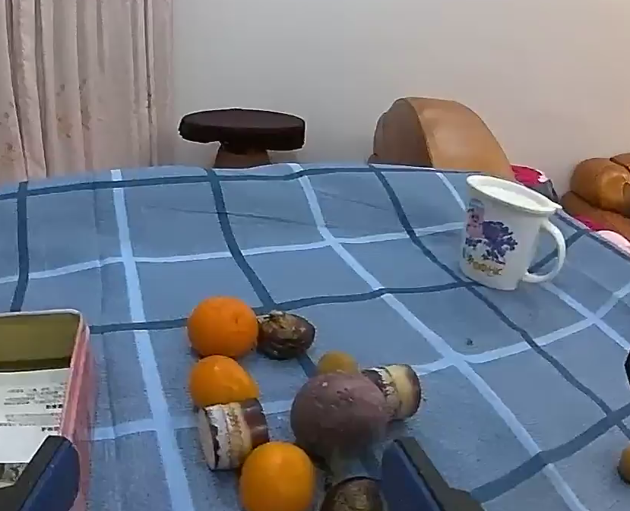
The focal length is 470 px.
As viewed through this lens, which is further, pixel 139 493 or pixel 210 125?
pixel 210 125

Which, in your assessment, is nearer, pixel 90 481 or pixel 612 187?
pixel 90 481

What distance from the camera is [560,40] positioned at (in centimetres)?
229.0

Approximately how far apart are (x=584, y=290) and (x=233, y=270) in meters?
0.371

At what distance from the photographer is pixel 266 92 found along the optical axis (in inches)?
101.84

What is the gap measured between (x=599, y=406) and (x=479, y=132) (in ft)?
4.453

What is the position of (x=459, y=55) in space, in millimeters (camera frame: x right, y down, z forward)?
(857, -1145, 2421)

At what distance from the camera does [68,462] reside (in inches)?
3.53

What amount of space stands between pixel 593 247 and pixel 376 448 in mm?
400

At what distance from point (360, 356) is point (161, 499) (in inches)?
6.88

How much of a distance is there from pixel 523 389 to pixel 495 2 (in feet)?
8.713

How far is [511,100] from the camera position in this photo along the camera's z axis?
8.136ft

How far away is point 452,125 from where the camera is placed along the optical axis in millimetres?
1519

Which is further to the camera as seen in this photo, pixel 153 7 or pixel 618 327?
pixel 153 7

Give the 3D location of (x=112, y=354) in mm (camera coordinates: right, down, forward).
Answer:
(-137, 66, 292)

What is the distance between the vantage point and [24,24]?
1192 millimetres

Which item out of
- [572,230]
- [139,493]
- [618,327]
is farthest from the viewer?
[572,230]

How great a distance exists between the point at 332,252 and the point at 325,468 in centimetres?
27.6

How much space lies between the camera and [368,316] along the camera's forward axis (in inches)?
14.85

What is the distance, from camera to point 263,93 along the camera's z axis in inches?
102.00

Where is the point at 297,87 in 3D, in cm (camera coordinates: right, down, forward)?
(-7.1, -96.7, 257.6)

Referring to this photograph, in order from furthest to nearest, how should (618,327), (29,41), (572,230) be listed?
(29,41), (572,230), (618,327)

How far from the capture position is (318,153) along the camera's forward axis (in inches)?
107.27
